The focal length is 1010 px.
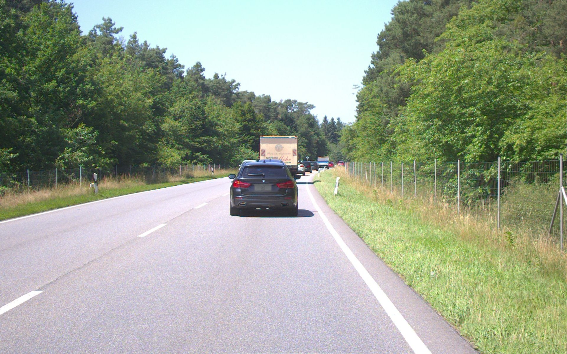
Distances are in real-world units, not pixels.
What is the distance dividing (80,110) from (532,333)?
5499 cm

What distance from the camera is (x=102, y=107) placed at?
62.8m

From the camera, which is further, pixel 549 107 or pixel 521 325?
pixel 549 107

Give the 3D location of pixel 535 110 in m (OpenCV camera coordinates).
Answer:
(9.20, -2.27, 36.70)

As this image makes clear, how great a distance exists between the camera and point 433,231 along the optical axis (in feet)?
67.7

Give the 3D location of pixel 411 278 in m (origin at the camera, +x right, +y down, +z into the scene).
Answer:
(1.69, 1.36, 13.16)

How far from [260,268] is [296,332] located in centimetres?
521

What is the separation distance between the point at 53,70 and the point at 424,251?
49231 mm

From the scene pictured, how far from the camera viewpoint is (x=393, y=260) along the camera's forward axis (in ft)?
49.8

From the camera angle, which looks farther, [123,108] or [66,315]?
[123,108]

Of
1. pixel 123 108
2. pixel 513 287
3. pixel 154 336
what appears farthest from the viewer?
pixel 123 108

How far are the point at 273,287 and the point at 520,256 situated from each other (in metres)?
4.72

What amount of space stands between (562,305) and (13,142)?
146ft

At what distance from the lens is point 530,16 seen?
47590mm

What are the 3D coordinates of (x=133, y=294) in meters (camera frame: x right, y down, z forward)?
(-1.67, 1.36, 11.41)

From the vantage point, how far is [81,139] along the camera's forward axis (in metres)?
55.2

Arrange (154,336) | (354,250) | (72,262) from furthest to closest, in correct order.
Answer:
1. (354,250)
2. (72,262)
3. (154,336)

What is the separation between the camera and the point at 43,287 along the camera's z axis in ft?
39.1

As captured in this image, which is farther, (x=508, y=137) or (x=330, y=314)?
(x=508, y=137)

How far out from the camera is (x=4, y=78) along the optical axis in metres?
47.3

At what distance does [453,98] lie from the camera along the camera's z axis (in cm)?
3945

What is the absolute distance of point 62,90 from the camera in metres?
60.8

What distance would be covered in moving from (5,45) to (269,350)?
48338 millimetres
